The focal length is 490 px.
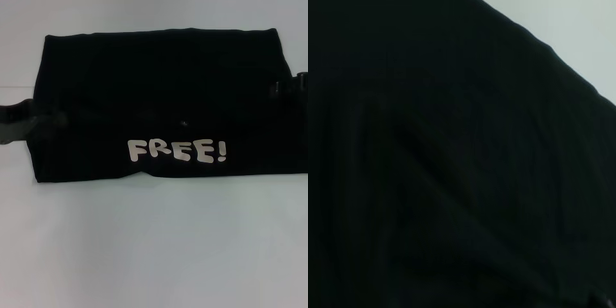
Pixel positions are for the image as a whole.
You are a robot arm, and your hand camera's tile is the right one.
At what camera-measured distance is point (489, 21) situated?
1.676 feet

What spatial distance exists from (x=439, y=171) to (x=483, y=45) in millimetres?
178

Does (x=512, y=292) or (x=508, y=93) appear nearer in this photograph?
(x=512, y=292)

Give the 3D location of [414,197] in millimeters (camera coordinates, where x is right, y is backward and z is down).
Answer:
(-31, -322, 28)

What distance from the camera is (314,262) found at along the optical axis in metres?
0.26

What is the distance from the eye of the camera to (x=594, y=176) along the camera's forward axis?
538mm

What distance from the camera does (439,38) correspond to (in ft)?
1.41

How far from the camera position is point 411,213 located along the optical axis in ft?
1.03

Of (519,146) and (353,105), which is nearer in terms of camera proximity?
(353,105)

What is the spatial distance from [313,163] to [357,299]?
79 mm

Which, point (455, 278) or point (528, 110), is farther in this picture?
point (528, 110)

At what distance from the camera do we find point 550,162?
0.48 m

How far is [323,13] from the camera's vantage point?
1.108ft

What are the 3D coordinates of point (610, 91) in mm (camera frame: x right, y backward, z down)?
(208, -696, -88)

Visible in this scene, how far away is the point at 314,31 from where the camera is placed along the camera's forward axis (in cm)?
32.4

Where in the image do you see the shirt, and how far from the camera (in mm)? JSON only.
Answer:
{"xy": [448, 176], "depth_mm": 361}

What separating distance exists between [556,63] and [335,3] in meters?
0.31

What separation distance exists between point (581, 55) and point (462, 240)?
415 millimetres
